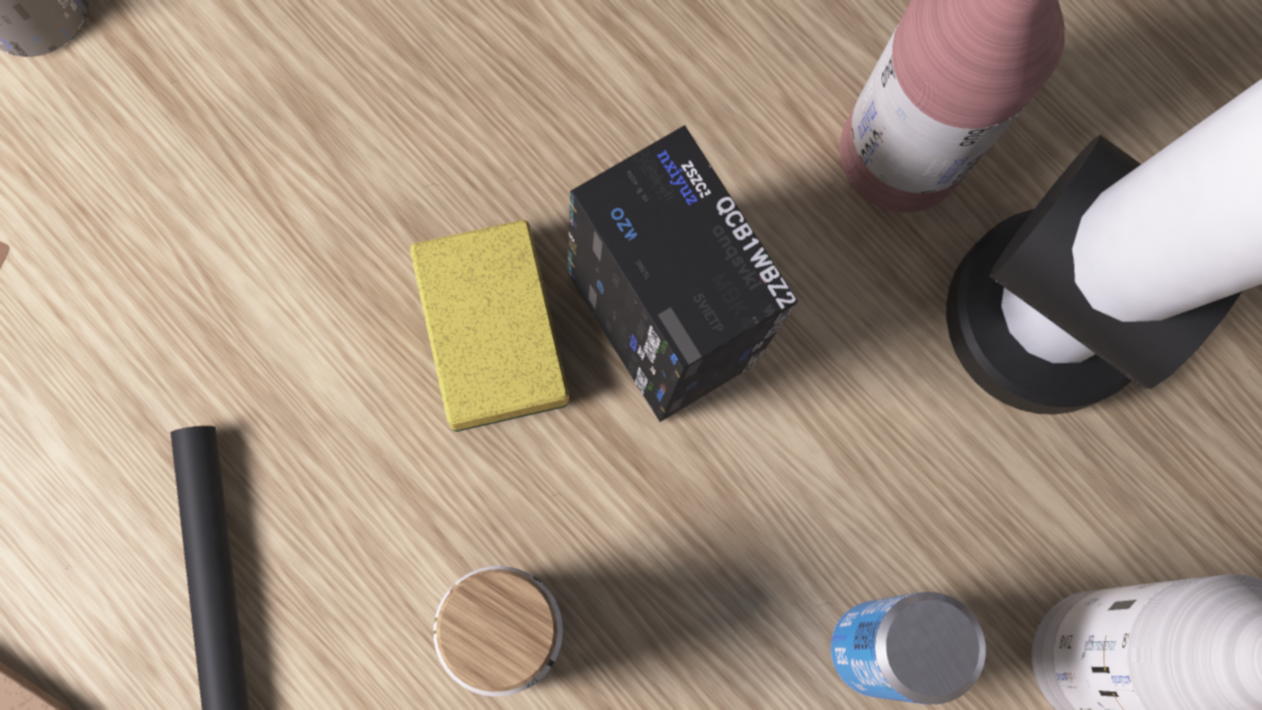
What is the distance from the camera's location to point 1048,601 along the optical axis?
0.886m

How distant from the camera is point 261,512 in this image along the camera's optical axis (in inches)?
34.46

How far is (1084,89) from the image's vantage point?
0.944 m

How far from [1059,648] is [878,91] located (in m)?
0.309

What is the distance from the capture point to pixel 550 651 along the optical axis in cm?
74.3

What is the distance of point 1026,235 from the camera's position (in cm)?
76.7

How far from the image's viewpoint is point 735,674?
870 millimetres

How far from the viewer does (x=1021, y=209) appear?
928mm

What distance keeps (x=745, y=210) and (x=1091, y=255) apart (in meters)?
0.250

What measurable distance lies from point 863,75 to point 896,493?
9.87 inches

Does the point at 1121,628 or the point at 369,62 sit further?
the point at 369,62

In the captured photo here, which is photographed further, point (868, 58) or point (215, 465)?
point (868, 58)

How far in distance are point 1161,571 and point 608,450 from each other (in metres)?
0.322

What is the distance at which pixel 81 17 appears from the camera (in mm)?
914

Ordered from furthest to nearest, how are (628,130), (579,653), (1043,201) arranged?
1. (628,130)
2. (579,653)
3. (1043,201)

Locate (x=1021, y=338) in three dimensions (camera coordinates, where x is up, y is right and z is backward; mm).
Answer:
(9, 217, -870)

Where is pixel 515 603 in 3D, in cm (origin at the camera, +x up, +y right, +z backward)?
(-11.8, -5.5, -74.6)

